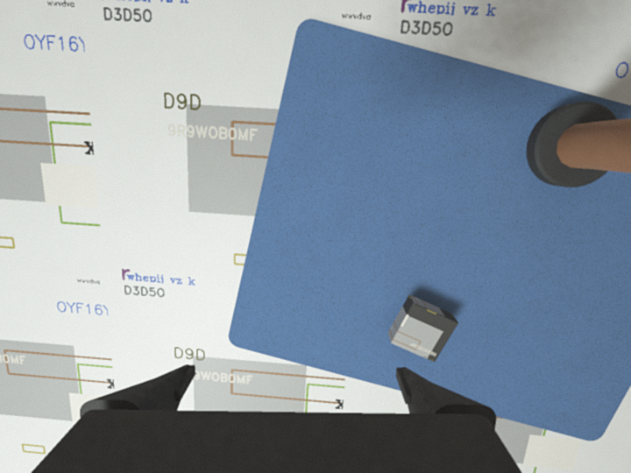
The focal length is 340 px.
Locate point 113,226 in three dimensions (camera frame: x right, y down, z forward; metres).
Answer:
(-0.259, -0.013, 0.440)

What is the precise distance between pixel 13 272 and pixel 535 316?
2.262ft

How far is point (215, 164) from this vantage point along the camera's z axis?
16.32 inches

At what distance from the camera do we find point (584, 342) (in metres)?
0.438

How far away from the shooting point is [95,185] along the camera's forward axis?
1.407 ft

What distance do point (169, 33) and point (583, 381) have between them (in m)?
0.667

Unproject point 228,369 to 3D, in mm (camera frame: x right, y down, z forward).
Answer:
(-122, 185, 478)

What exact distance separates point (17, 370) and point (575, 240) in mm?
773

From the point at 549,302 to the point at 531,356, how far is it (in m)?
0.077

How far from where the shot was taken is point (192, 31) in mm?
383

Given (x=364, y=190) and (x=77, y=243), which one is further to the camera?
(x=77, y=243)

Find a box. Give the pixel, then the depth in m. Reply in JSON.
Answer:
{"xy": [421, 328], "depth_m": 0.417}

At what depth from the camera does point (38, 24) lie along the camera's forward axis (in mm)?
390

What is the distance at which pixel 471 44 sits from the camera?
37.0cm

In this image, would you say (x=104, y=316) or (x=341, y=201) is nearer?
(x=341, y=201)

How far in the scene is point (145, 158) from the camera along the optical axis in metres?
0.418

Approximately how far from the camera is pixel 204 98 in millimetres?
398
